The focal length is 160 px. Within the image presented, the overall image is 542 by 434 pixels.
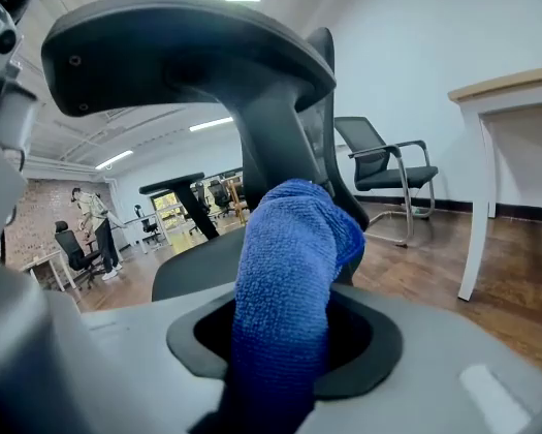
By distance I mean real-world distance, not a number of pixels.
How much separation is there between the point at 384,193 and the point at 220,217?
13.185ft

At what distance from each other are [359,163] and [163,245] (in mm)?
3829

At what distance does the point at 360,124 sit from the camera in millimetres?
1049

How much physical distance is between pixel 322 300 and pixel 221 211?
494.7 cm

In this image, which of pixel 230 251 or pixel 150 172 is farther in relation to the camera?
pixel 150 172

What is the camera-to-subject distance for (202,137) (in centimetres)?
434.4

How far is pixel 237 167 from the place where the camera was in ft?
16.222

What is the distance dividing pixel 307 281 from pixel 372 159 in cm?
126.1

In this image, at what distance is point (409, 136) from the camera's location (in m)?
0.980

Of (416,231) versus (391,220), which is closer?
(416,231)

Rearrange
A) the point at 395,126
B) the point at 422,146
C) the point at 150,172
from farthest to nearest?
the point at 150,172 → the point at 395,126 → the point at 422,146

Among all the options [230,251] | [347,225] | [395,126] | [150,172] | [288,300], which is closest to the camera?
[288,300]

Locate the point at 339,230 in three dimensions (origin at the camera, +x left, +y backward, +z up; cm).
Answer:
(-3.7, -8.1, -0.8)

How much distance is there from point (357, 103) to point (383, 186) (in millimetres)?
1233

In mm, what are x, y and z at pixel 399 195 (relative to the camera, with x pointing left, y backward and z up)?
(-1361, -1339, 206)

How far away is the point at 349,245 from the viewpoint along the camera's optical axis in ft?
0.266

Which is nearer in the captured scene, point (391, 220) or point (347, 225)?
point (347, 225)

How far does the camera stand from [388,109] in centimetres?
103.5

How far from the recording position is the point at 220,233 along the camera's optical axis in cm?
274.8

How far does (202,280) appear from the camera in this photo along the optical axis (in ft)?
1.129

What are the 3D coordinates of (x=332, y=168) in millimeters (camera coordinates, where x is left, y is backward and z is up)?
(-132, -307, 102)

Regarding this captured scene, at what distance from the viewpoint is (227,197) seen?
180.68 inches

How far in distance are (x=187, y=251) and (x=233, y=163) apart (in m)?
4.821
